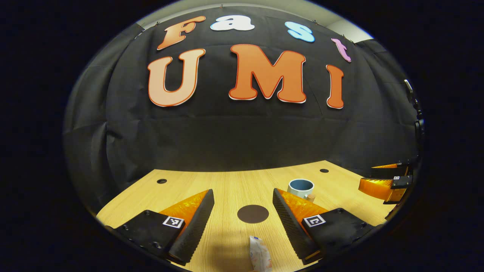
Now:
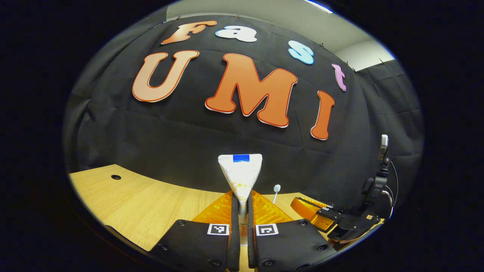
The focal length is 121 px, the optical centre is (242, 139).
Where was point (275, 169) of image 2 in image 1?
[302, 141]
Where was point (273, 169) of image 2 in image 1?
[299, 141]
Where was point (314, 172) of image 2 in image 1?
[339, 141]
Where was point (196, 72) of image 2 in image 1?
[209, 69]
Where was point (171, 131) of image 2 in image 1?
[204, 125]
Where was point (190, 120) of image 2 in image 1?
[218, 111]
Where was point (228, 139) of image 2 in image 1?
[258, 121]
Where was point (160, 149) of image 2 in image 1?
[196, 143]
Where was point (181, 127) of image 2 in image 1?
[212, 119]
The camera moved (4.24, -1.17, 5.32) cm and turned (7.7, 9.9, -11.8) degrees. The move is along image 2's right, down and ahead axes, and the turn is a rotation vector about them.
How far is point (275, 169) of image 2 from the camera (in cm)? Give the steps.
Same point in image 1: (302, 141)
Lens distortion: too large to triangulate
Estimated depth: about 55.6 cm
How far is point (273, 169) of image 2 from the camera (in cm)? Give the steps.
Same point in image 1: (299, 141)
Lens distortion: too large to triangulate
Estimated depth: about 55.2 cm
